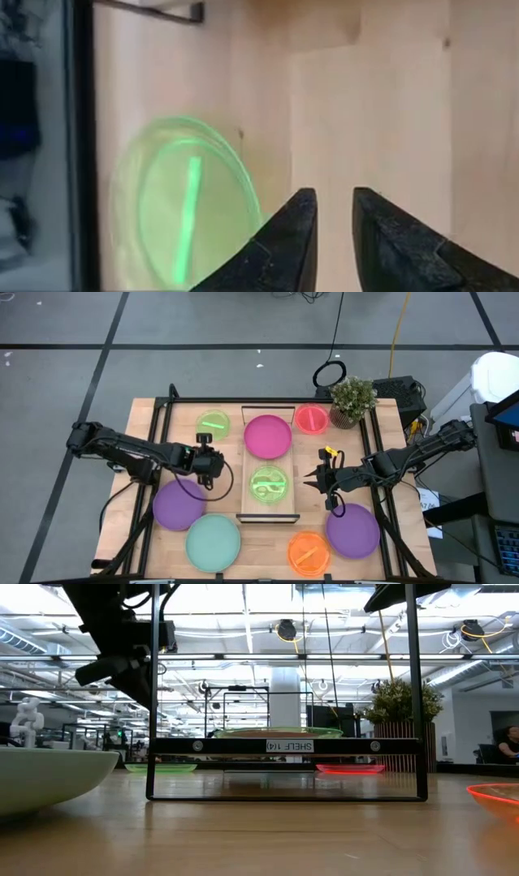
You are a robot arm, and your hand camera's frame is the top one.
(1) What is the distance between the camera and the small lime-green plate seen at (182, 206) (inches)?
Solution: 12.3 inches
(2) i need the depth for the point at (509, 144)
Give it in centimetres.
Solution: 17.4 centimetres
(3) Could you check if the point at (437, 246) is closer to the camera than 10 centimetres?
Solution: Yes
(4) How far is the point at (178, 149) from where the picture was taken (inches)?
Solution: 12.2 inches
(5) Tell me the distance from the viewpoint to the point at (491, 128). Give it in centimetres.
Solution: 17.8 centimetres
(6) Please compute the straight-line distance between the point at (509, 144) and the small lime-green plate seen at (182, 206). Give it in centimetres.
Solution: 22.0 centimetres
